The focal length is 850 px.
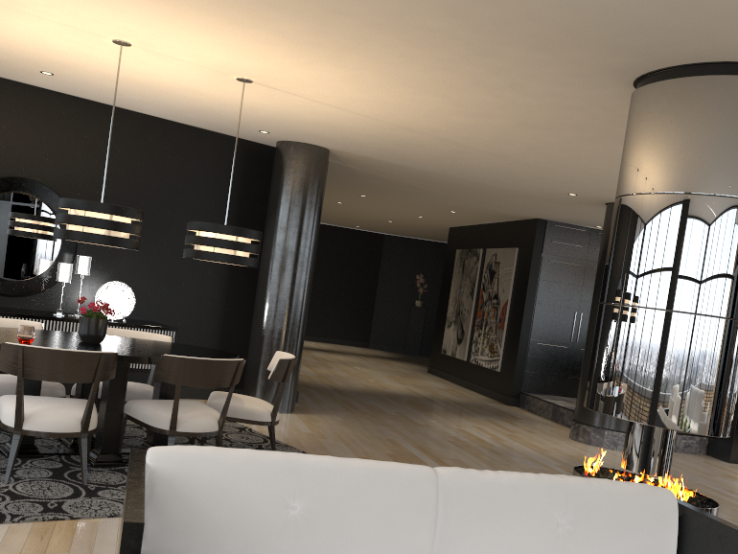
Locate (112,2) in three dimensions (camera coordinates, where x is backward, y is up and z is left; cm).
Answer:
(-481, 150, 141)

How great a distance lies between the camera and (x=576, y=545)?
2.93 metres

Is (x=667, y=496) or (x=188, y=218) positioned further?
(x=188, y=218)

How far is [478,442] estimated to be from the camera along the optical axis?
8.47m

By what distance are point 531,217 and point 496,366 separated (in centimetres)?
230

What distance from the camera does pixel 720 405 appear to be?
13.5 ft

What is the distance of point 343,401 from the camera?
33.4ft

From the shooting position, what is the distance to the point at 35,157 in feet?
25.3

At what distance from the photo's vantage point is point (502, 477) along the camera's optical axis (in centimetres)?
293

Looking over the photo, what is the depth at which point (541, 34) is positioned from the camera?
13.9 ft

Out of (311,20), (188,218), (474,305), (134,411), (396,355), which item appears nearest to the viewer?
(311,20)

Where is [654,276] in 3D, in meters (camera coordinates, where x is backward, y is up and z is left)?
(-4.31, 0.00, -1.46)

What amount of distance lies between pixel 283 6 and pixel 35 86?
4111 millimetres

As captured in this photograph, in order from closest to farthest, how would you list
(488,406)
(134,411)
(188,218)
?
(134,411) → (188,218) → (488,406)

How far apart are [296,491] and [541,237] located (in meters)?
9.92

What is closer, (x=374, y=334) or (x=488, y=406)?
(x=488, y=406)

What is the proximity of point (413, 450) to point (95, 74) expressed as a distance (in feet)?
13.4

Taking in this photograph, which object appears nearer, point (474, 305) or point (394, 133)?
point (394, 133)

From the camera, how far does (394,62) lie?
5.15 meters

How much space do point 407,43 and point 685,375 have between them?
230 centimetres

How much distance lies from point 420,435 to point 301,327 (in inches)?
64.6

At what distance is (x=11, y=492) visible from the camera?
15.0 feet

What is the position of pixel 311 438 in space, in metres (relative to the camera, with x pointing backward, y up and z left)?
(-7.43, -1.43, 0.51)
